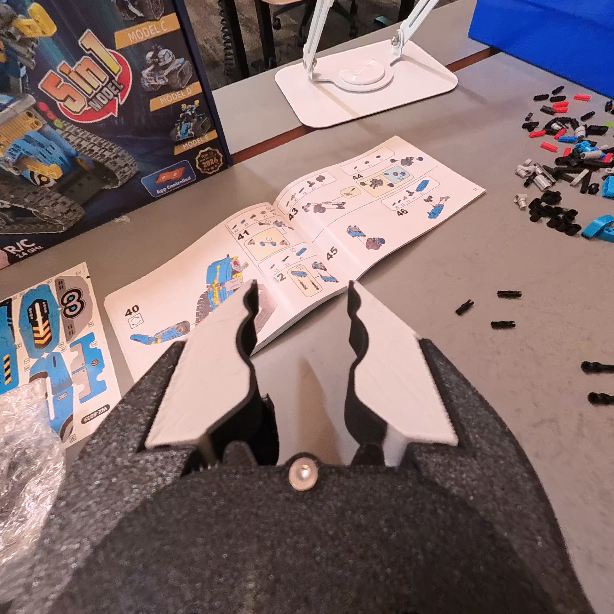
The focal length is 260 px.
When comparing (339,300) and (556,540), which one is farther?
(339,300)

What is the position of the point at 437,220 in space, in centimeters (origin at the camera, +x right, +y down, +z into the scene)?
(12.7, -8.4, 24.9)

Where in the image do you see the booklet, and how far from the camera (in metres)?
[299,246], 0.238 metres

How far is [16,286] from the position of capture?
0.832 feet

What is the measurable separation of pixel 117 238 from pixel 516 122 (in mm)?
475

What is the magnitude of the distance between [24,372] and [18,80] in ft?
0.702

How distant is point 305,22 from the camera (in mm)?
1773

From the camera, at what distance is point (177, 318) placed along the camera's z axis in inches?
8.74

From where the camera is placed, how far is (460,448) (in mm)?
60

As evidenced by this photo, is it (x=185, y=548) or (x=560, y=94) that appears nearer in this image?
(x=185, y=548)

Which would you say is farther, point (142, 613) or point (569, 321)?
point (569, 321)

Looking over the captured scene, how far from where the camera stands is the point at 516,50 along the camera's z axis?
364mm

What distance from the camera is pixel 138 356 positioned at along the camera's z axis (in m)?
0.212

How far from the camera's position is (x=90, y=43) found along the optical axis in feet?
0.575

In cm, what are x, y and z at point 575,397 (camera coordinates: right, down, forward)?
(18.6, 6.3, 17.8)

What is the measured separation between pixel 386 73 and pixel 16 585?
0.594 m

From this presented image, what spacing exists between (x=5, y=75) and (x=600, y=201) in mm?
489

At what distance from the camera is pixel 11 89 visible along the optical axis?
0.569ft
